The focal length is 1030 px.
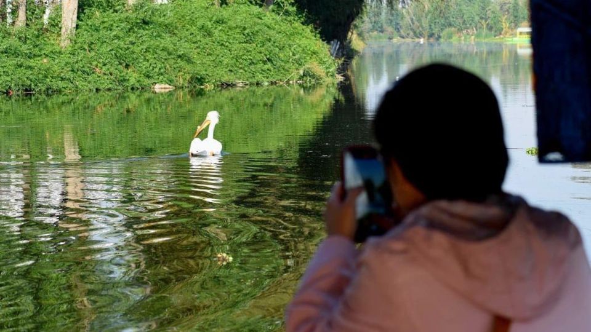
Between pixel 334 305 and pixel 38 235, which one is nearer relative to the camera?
pixel 334 305

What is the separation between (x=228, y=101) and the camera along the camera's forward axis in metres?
27.9

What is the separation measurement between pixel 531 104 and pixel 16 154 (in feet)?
40.9

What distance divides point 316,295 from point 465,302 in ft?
0.91

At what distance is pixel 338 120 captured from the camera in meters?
21.1

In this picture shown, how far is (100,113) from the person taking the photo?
78.2ft

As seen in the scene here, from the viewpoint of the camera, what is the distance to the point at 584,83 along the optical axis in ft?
6.93

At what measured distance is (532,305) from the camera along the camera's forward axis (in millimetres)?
1759

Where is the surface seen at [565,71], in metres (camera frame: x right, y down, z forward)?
(0.55, -0.19, 2.10)

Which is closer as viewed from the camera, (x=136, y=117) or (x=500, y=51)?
(x=136, y=117)

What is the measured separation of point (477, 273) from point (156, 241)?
7.07m

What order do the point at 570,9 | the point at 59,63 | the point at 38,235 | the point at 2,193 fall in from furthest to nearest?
1. the point at 59,63
2. the point at 2,193
3. the point at 38,235
4. the point at 570,9

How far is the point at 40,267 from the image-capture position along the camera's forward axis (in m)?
7.62

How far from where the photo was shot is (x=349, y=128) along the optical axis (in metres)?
19.5

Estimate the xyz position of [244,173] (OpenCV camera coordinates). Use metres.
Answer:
(-0.66, 0.09, 13.18)

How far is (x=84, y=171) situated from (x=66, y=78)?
19794 mm

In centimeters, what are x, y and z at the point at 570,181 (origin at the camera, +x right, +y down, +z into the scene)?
(308, 18, 1145)

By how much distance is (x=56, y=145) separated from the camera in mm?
16844

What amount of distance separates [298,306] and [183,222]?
25.2ft

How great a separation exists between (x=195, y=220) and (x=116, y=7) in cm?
2716

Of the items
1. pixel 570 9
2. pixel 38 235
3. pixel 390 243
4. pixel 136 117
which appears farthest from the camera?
pixel 136 117

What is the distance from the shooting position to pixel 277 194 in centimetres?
1121
